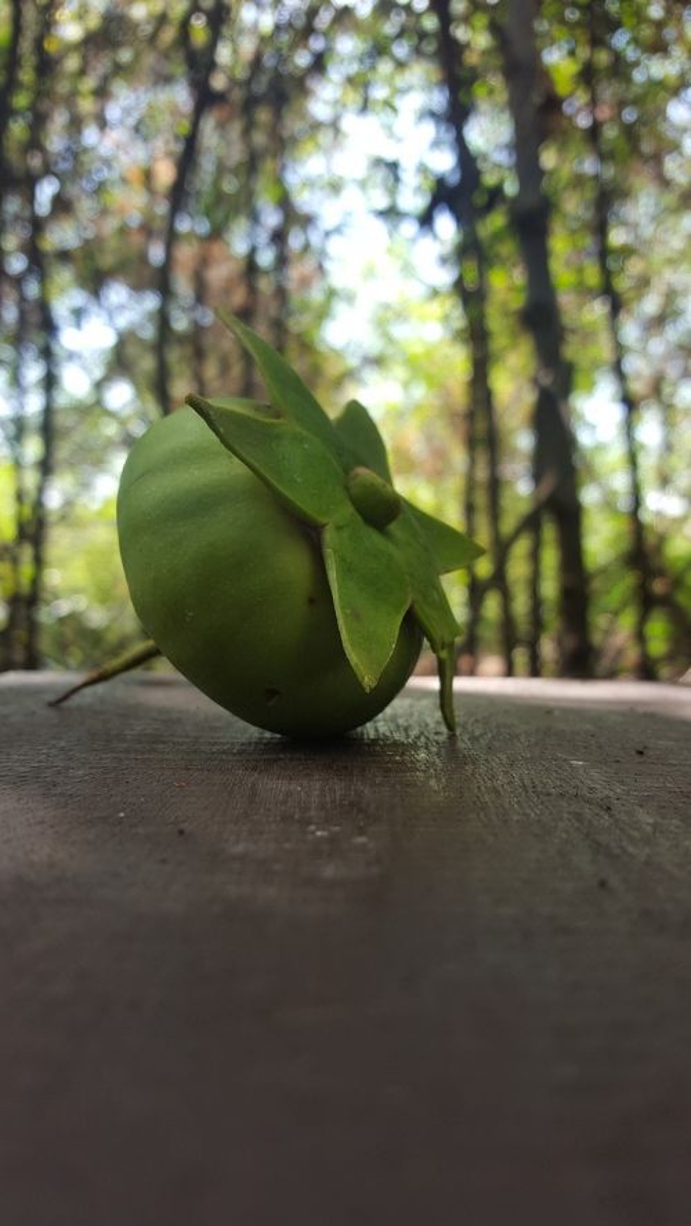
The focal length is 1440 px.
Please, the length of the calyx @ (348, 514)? About 6.8 cm
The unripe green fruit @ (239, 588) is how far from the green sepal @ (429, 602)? About 2.9 cm
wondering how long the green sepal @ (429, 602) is About 3.4 cm
